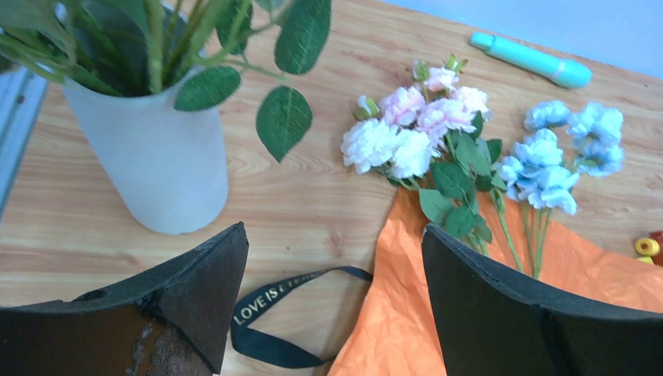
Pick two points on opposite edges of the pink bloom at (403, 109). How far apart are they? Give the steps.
Physical size ~ 4.5 cm
Edge pixels: (392, 93), (412, 121)
Size in pixels = sqrt((412 - 392)**2 + (121 - 93)**2) = 34 px
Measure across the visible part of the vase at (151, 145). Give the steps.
Physical size ~ 8.4 cm
Edge pixels: (104, 169), (218, 112)
Size in pixels = sqrt((218 - 104)**2 + (169 - 112)**2) = 127 px
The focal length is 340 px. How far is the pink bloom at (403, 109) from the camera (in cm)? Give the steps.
Distance from the camera = focal length * physical size / size in pixels = 340 * 4.5 / 34 = 45.0 cm
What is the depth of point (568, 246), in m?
0.497
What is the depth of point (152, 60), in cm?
15.2
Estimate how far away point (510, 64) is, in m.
0.614
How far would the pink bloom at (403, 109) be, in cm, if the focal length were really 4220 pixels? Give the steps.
Distance from the camera = focal length * physical size / size in pixels = 4220 * 4.5 / 34 = 558.5 cm
